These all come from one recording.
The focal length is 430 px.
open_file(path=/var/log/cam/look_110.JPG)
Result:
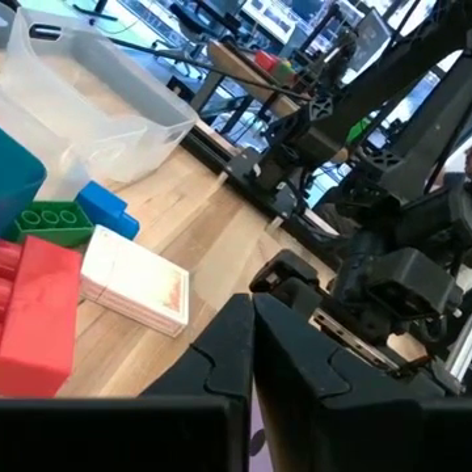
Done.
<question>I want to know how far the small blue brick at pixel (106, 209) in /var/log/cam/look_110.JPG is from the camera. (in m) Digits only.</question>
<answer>0.356</answer>
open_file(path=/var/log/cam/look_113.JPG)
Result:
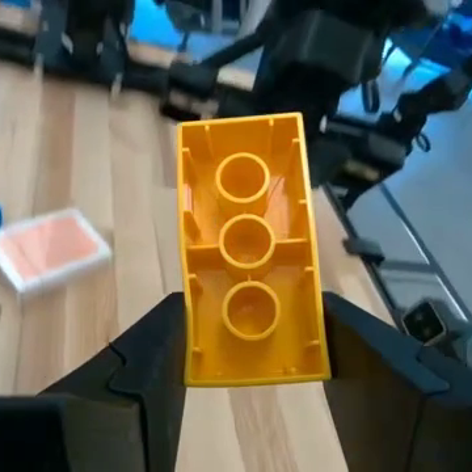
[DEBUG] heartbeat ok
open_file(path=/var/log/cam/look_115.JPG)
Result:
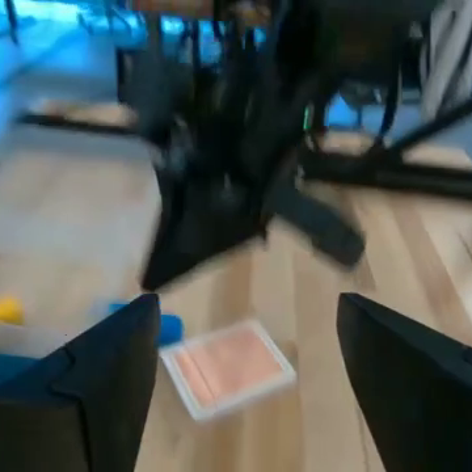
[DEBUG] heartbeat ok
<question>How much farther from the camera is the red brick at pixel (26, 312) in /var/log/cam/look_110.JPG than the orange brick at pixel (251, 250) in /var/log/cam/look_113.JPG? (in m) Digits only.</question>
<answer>0.126</answer>
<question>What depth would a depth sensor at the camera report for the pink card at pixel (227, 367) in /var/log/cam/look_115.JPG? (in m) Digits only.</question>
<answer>0.352</answer>
